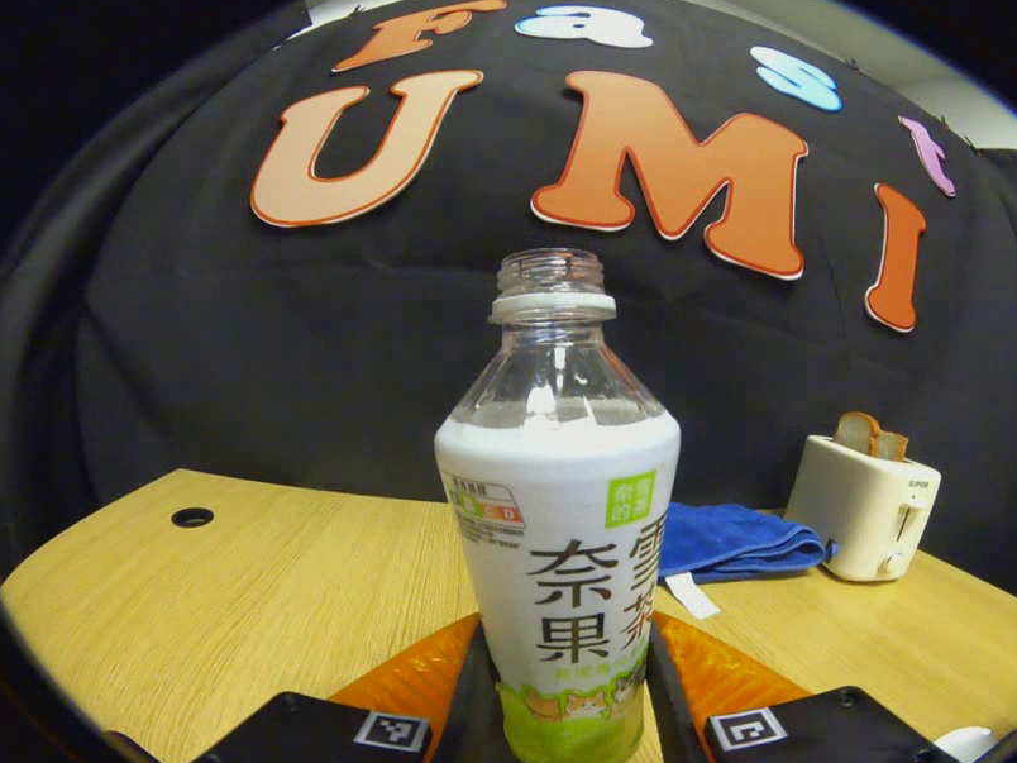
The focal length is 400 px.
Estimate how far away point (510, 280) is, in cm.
8.8
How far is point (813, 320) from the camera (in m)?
0.445
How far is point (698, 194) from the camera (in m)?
0.374
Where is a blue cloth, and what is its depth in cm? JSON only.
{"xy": [730, 543], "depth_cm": 37.6}
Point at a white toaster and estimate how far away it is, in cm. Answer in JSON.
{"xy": [864, 496], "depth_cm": 34.7}
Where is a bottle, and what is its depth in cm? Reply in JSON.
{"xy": [560, 435], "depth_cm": 7.5}
